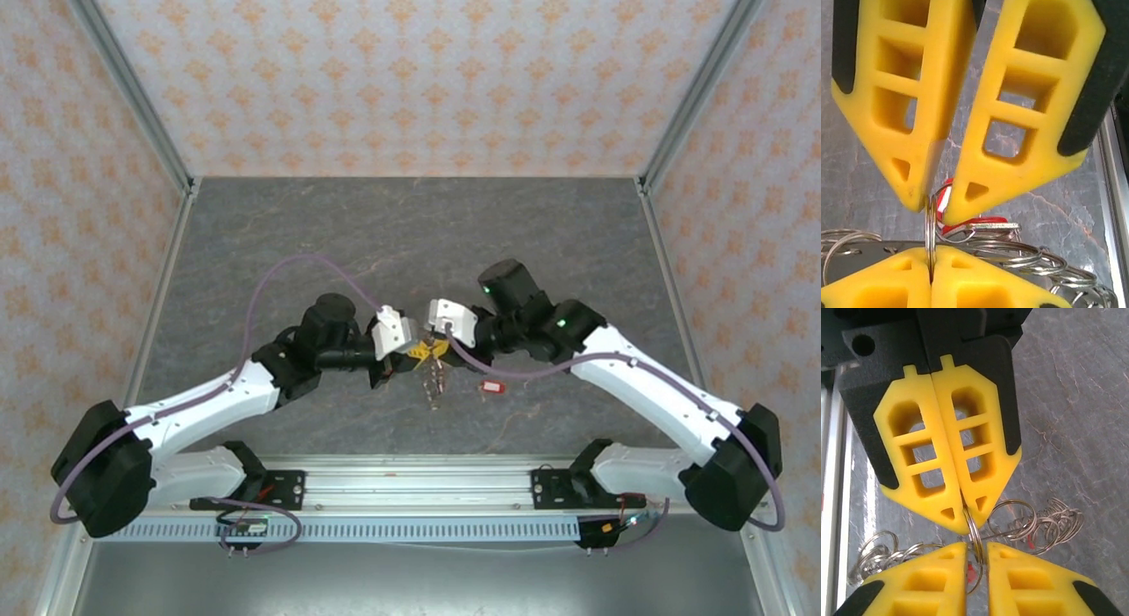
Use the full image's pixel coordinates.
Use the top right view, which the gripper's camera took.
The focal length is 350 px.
Query: What's the extra depth of pixel (971, 103) beyond pixel (975, 185)?
[1] 313 millimeters [2] 668 millimeters [3] 147 millimeters [4] 1424 millimeters
Result: 1
Query: What's the extra depth of pixel (822, 166) beyond pixel (865, 270)?
[1] 247 millimeters [2] 158 millimeters [3] 65 millimeters [4] 102 millimeters
Result: 1
Query: I'd like the distance from the camera to pixel (1032, 68).
[1] 180 millimeters [2] 111 millimeters [3] 69 millimeters
Result: 3
Query: What is the depth value of pixel (973, 267)?
[1] 79 millimeters [2] 21 millimeters [3] 41 millimeters [4] 11 millimeters
Result: 1
Query: In this picture, how far from the camera is pixel (950, 278)?
[1] 74 millimeters [2] 125 millimeters
Result: 1
Query: Straight-line distance, pixel (950, 278) to pixel (1032, 68)?
[1] 46 millimeters [2] 75 millimeters [3] 122 millimeters [4] 28 millimeters
Result: 1
